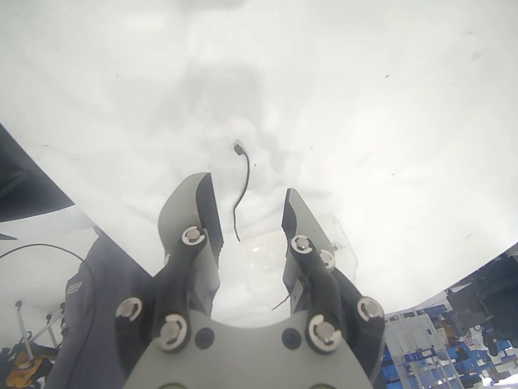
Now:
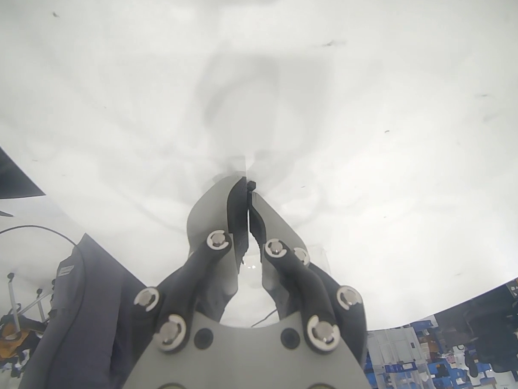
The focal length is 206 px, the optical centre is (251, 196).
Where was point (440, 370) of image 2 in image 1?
[459, 354]
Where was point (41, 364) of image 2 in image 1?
[58, 383]
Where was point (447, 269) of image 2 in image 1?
[457, 234]
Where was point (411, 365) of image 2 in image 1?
[431, 351]
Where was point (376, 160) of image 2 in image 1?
[377, 111]
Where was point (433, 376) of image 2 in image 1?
[453, 361]
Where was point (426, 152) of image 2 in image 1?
[423, 98]
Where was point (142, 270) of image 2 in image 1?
[154, 264]
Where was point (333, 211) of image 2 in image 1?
[339, 174]
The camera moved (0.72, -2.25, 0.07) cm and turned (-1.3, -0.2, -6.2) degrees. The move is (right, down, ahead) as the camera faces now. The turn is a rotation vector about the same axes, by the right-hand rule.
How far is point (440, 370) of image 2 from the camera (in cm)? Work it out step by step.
In image 1: (459, 354)
Lens distortion: too large to triangulate
Depth by eye ≈ 487.7 cm
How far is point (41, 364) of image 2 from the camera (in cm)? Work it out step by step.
In image 1: (58, 383)
Lens distortion: too large to triangulate
Depth by eye ≈ 40.8 cm
